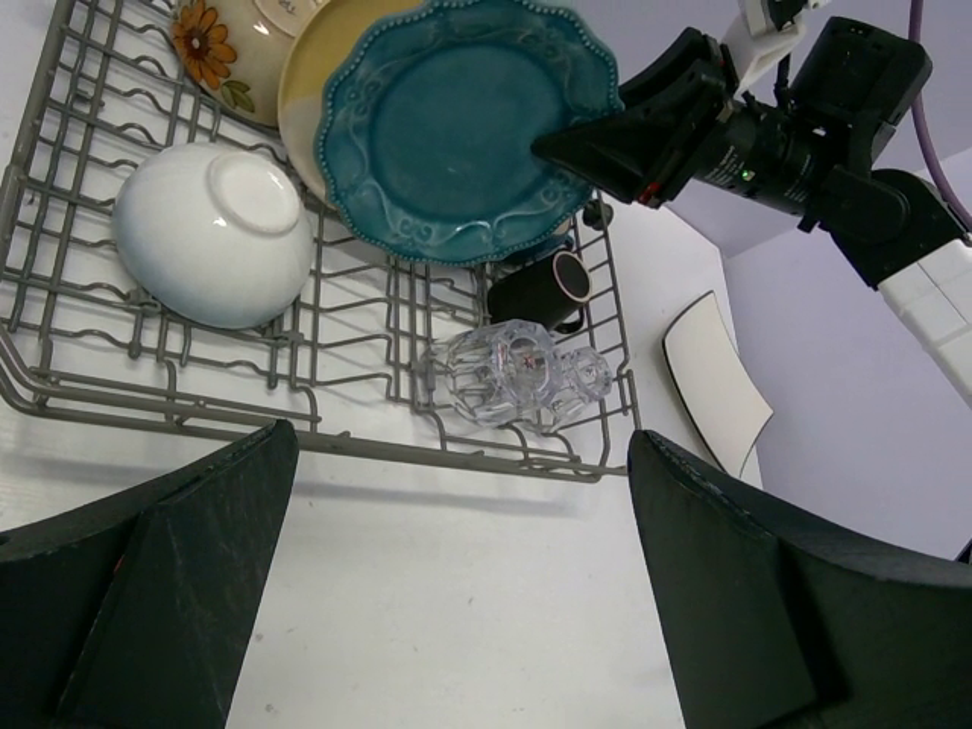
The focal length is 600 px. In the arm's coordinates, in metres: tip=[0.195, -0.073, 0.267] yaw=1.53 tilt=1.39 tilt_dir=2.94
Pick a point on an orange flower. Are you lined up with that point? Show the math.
Orange flower: at (214, 37)
Spot straight below the gripper: (154, 549)
Offset right in the picture ≈ -0.054 m (as if seen from straight overhead; perspective puts the point's pixel right of the landing spot)
Offset up in the picture ≈ 0.325 m
Picture right, in the arm's axes = (cos(yaw), sin(yaw)) = (cos(1.53), sin(1.53)) = (0.041, 0.999)
Picture up, in the arm's axes = (-sin(yaw), cos(yaw)) = (-0.999, 0.041)
Move = offset right × picture right + offset up × picture up = -0.054 × (0.041, 0.999) + 0.325 × (-0.999, 0.041) = (-0.327, -0.041) m
Goal = tip + move = (0.195, -0.073) + (-0.327, -0.041) = (-0.132, -0.114) m
Distance to move = √((-0.327)² + (-0.041)²) = 0.330 m
Lined up (within 0.02 m)? 0.330 ≥ 0.02, so no
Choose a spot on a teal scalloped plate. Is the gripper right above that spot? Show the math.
Teal scalloped plate: at (457, 128)
Spot straight below the gripper: (154, 549)
Offset right in the picture ≈ 0.086 m
Offset up in the picture ≈ 0.269 m
Picture right, in the arm's axes = (cos(yaw), sin(yaw)) = (cos(1.53), sin(1.53)) = (0.041, 0.999)
Picture up, in the arm's axes = (-sin(yaw), cos(yaw)) = (-0.999, 0.041)
Move = offset right × picture right + offset up × picture up = 0.086 × (0.041, 0.999) + 0.269 × (-0.999, 0.041) = (-0.265, 0.097) m
Goal = tip + move = (0.195, -0.073) + (-0.265, 0.097) = (-0.070, 0.024) m
Distance to move = √((-0.265)² + 0.097²) = 0.282 m
Lined up (within 0.02 m)? 0.282 ≥ 0.02, so no
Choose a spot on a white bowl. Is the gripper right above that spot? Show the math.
White bowl: at (214, 231)
Spot straight below the gripper: (154, 549)
Offset right in the picture ≈ -0.027 m (as if seen from straight overhead; perspective puts the point's pixel right of the landing spot)
Offset up in the picture ≈ 0.162 m
Picture right, in the arm's axes = (cos(yaw), sin(yaw)) = (cos(1.53), sin(1.53)) = (0.041, 0.999)
Picture up, in the arm's axes = (-sin(yaw), cos(yaw)) = (-0.999, 0.041)
Move = offset right × picture right + offset up × picture up = -0.027 × (0.041, 0.999) + 0.162 × (-0.999, 0.041) = (-0.163, -0.020) m
Goal = tip + move = (0.195, -0.073) + (-0.163, -0.020) = (0.032, -0.093) m
Distance to move = √((-0.163)² + (-0.020)²) = 0.164 m
Lined up (within 0.02 m)? 0.164 ≥ 0.02, so no
